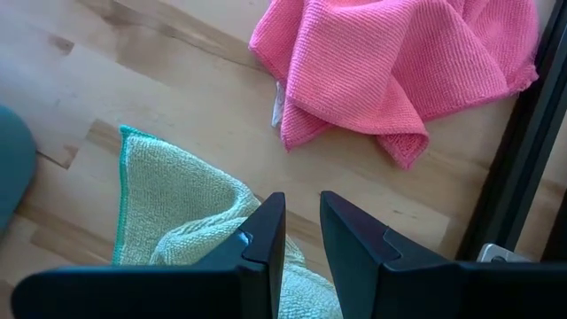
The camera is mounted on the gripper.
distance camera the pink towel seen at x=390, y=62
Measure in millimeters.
It's 177 millimeters away.
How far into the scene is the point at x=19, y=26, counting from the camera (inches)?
The point at x=19, y=26 sits about 8.8 inches away.
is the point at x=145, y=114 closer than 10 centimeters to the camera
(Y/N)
N
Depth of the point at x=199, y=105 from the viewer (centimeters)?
About 21.4 centimeters.
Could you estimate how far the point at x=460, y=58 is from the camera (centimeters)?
17.9 centimeters from the camera.
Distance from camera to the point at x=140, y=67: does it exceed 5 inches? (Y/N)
Y
